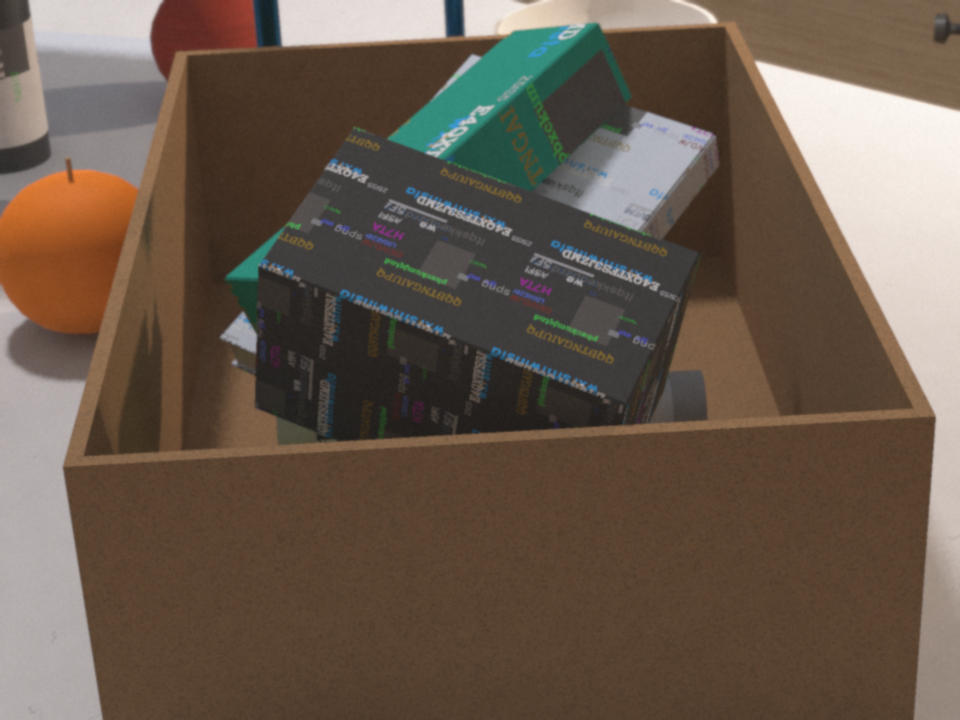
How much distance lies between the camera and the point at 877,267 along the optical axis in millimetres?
974

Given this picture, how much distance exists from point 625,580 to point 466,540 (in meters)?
0.052

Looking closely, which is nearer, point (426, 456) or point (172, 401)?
point (426, 456)

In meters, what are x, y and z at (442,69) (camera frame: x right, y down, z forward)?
(-0.017, -0.135, 0.935)

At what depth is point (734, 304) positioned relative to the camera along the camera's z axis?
938mm

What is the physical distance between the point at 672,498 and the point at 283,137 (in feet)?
1.308

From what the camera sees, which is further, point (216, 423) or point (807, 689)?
point (216, 423)

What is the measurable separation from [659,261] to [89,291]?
352mm

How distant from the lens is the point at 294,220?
637mm

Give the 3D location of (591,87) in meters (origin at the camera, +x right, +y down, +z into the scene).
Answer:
(0.045, -0.109, 0.803)

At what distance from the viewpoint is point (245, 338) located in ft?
2.527

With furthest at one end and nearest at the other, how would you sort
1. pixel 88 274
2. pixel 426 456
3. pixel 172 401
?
1. pixel 88 274
2. pixel 172 401
3. pixel 426 456

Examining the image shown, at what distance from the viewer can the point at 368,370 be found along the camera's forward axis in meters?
0.639

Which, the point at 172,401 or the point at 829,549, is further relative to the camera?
the point at 172,401

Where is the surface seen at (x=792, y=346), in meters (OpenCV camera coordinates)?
(0.125, -0.005, 0.804)

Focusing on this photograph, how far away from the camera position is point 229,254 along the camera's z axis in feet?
3.194

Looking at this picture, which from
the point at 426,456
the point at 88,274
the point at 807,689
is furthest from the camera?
the point at 88,274

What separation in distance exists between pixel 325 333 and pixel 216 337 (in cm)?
30.3

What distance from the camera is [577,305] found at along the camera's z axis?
0.626 m

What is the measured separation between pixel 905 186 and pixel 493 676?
0.516m

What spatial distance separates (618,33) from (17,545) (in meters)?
0.363

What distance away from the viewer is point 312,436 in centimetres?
76.7

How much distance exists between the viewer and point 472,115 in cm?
77.6
